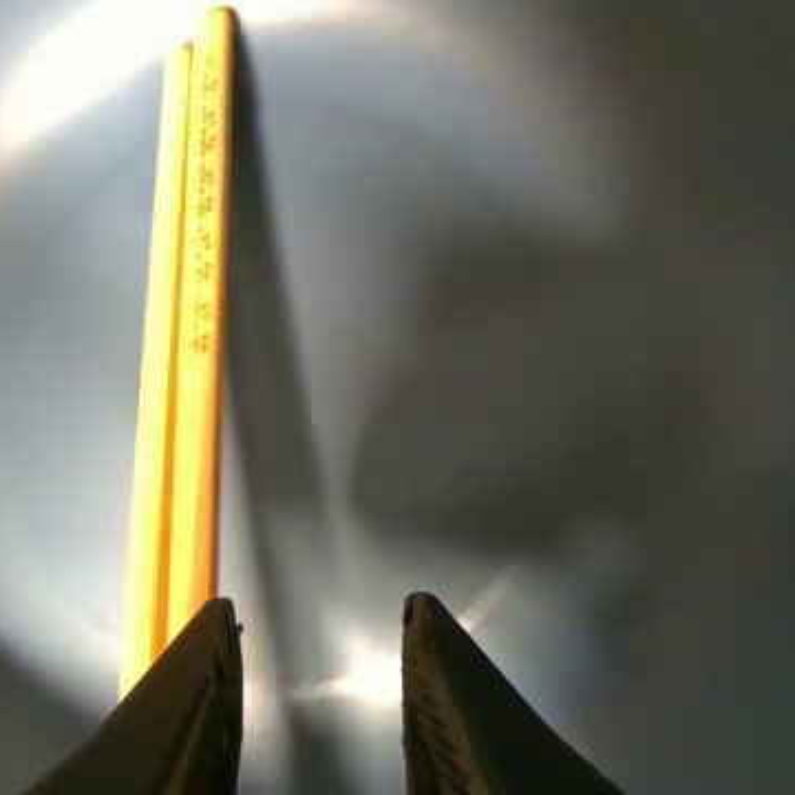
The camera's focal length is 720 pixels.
To land the fingertips on the slim wooden chopstick at pixel [171, 566], translate the gripper two centimetres to the left, zero centimetres up and two centimetres forward.
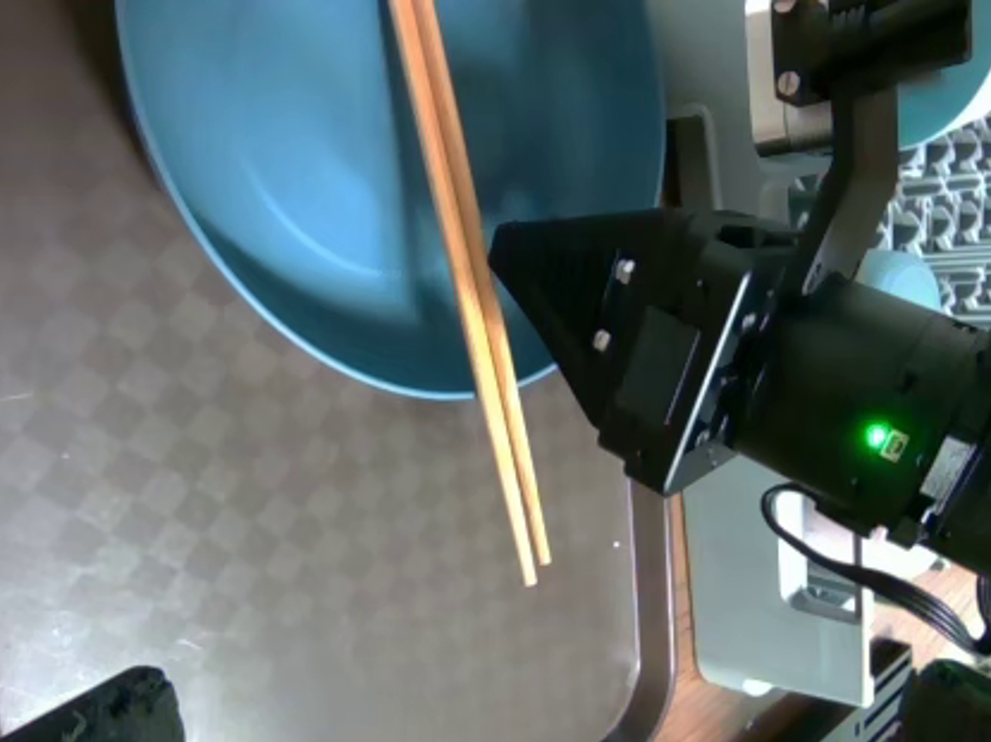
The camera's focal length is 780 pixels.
To land the fingertips on the light blue bowl at pixel [268, 87], translate the gripper nine centimetres to the left, six centimetres up and twenty-one centimetres forward.
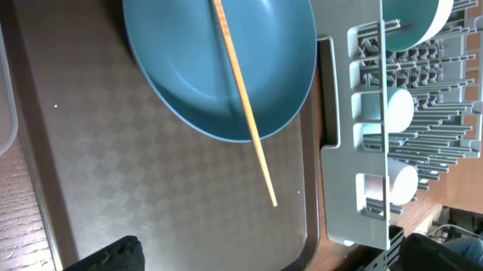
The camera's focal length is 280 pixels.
To land the fingertips on the light blue bowl at pixel [172, 24], translate the gripper nine centimetres to the left, seven centimetres up and twenty-one centimetres forward.
